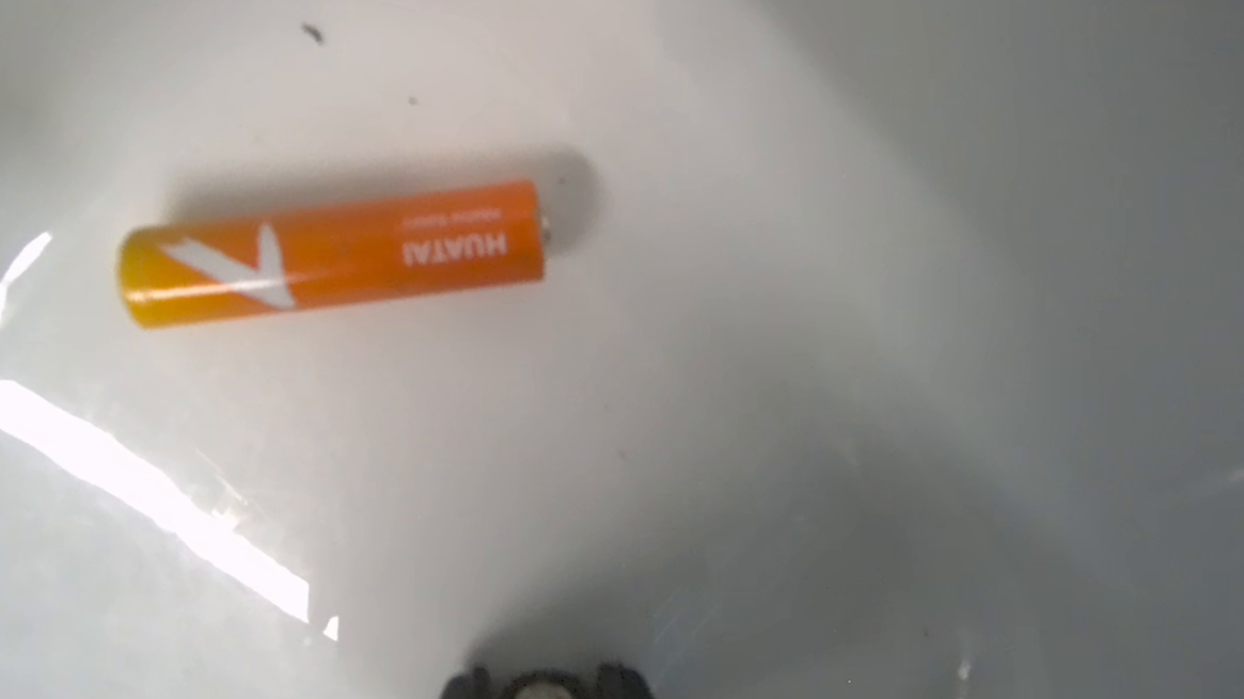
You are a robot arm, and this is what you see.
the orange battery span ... 4.3cm.
